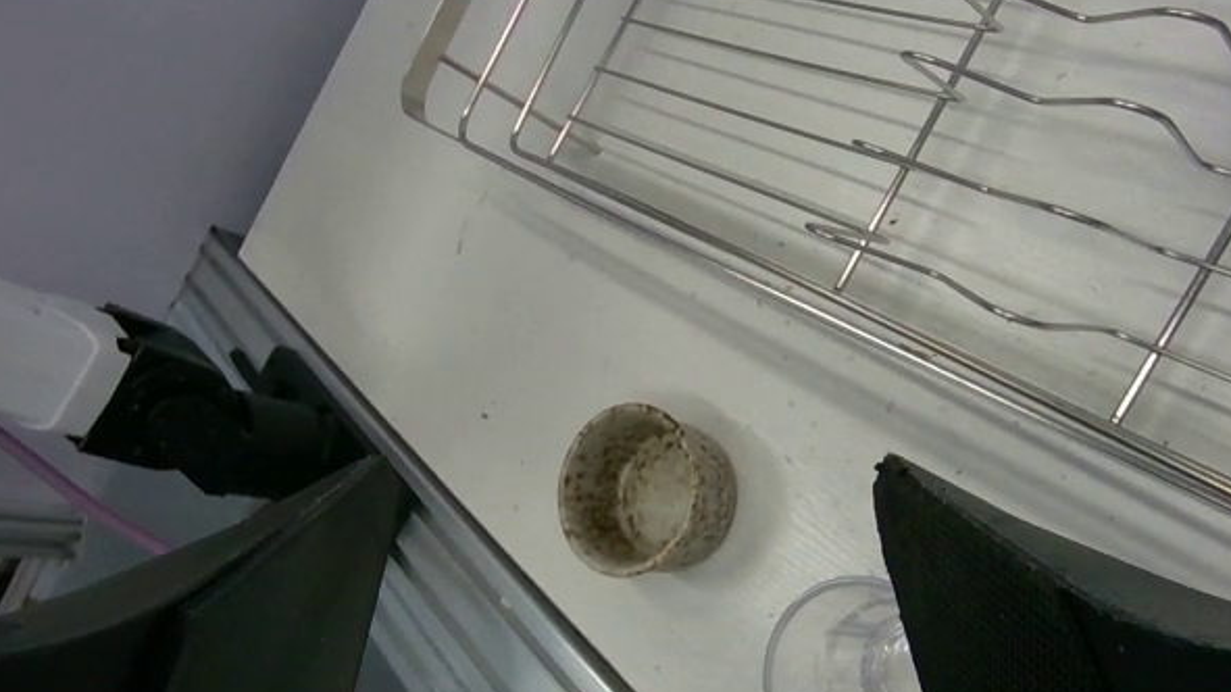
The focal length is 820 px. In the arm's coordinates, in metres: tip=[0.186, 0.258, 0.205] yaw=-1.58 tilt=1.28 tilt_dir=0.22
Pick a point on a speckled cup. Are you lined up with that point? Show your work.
Speckled cup: at (646, 482)
Where the gripper would land if lowered straight down: (953, 537)
Offset right in the image ~ -0.132 m
Offset up in the image ~ 0.032 m
Image right, in the arm's axes = (cos(yaw), sin(yaw)) = (cos(-1.58), sin(-1.58)) = (-0.009, -1.000)
Image up, in the arm's axes = (-sin(yaw), cos(yaw)) = (1.000, -0.009)
Move = offset right * image right + offset up * image up = -0.132 * (-0.009, -1.000) + 0.032 * (1.000, -0.009) = (0.033, 0.132) m
Target = tip + move = (0.186, 0.258) + (0.033, 0.132) = (0.219, 0.390) m
Distance to move = sqrt(0.033**2 + 0.132**2) = 0.136 m
Lined up (within 0.02 m)? 0.136 >= 0.02, so no
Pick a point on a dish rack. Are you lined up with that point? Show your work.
Dish rack: at (934, 88)
Where the gripper would land if lowered straight down: (953, 537)
Offset right in the image ~ 0.015 m, after correcting for the viewing angle (in raw pixels, the point is left of the landing spot)
Offset up in the image ~ 0.184 m
Image right, in the arm's axes = (cos(yaw), sin(yaw)) = (cos(-1.58), sin(-1.58)) = (-0.009, -1.000)
Image up, in the arm's axes = (-sin(yaw), cos(yaw)) = (1.000, -0.009)
Move = offset right * image right + offset up * image up = 0.015 * (-0.009, -1.000) + 0.184 * (1.000, -0.009) = (0.184, -0.017) m
Target = tip + move = (0.186, 0.258) + (0.184, -0.017) = (0.370, 0.241) m
Distance to move = sqrt(0.184**2 + (-0.017)**2) = 0.185 m
Lined up (within 0.02 m)? 0.185 >= 0.02, so no
